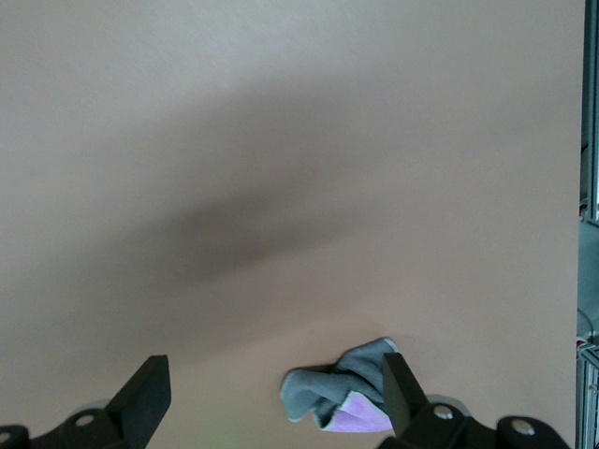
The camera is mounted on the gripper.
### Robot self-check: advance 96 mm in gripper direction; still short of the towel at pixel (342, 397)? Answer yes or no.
yes

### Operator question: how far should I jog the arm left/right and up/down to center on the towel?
right: 60 mm, then down: 170 mm

